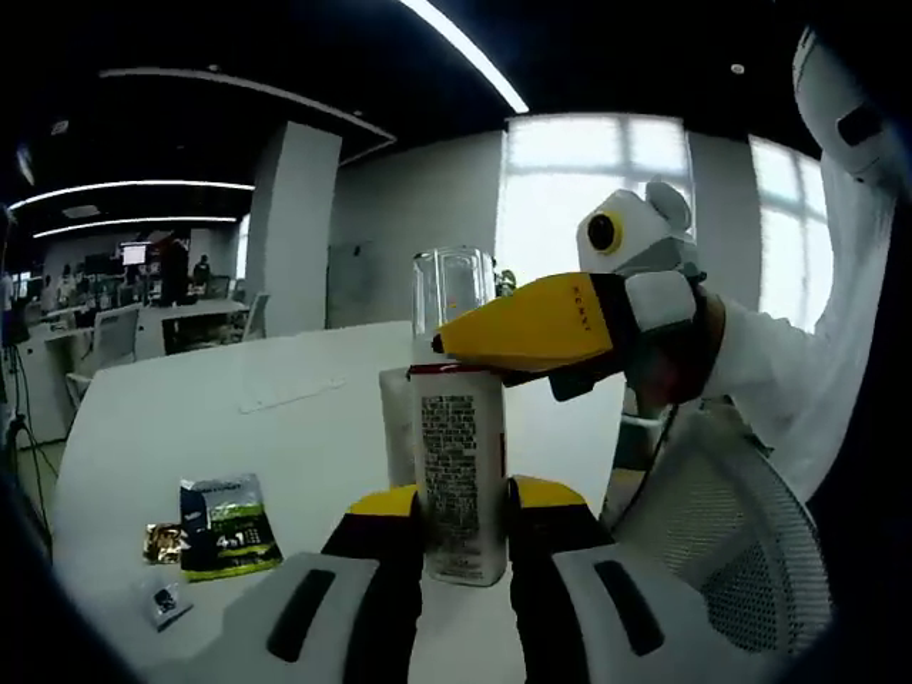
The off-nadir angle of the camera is 78°.
